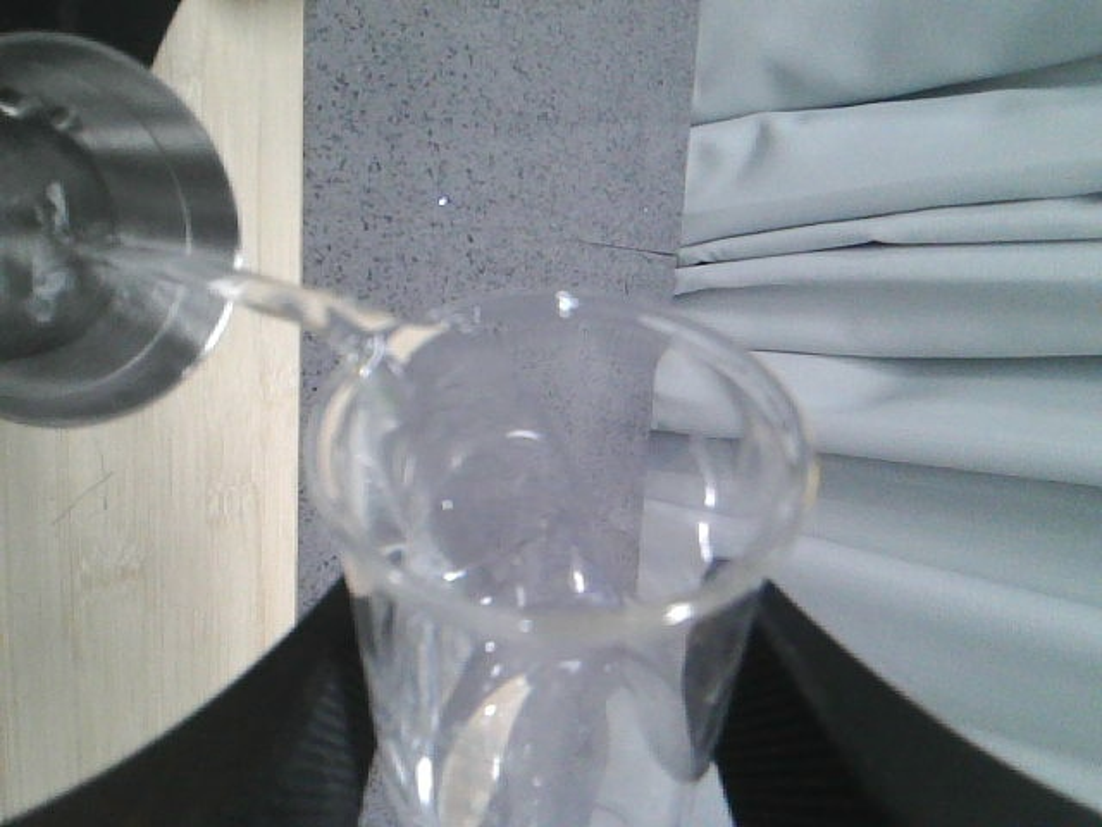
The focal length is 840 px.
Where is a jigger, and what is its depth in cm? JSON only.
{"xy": [85, 223], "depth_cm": 12.5}
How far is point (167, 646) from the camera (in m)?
0.268
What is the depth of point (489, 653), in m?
0.075
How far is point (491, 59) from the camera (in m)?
0.380
